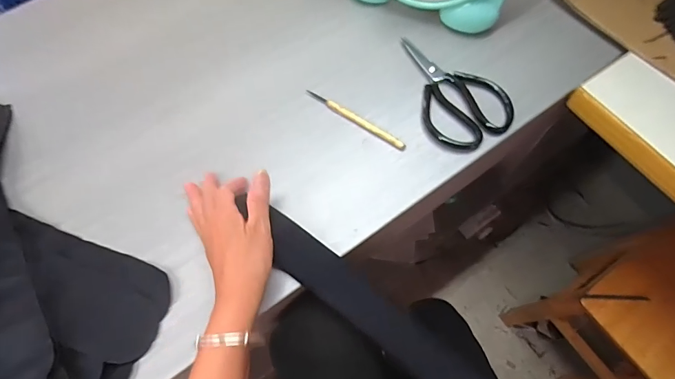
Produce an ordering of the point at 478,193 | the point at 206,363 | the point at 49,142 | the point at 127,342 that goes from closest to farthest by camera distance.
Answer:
the point at 206,363, the point at 127,342, the point at 49,142, the point at 478,193

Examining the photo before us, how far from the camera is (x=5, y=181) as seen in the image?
1.536ft

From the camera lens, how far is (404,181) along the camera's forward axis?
1.488 feet

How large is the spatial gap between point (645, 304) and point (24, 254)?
904 mm

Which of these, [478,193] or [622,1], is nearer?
[622,1]

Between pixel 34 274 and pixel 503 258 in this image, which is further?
pixel 503 258

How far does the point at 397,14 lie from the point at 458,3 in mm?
86

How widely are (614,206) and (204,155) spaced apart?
1171mm

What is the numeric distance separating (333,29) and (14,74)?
17.70 inches

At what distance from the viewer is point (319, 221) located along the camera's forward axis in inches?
17.31

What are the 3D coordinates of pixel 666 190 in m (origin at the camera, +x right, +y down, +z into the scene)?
(0.387, 0.000, 0.454)

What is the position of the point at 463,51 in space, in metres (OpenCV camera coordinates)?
(0.171, -0.188, 0.524)

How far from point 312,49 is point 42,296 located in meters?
0.430

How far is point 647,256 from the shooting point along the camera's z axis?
3.524ft

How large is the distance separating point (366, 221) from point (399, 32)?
0.278 metres

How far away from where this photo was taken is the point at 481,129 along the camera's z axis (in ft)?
1.532

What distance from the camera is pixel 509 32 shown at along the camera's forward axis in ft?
1.690

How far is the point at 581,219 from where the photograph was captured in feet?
3.945

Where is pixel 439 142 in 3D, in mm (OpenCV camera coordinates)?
(124, -57, 470)

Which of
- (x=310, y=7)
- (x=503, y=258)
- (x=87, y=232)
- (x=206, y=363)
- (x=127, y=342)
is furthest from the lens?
(x=503, y=258)

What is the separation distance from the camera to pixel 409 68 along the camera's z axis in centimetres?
51.2

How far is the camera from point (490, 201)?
98.3 centimetres

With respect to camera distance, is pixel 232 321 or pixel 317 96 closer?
pixel 232 321
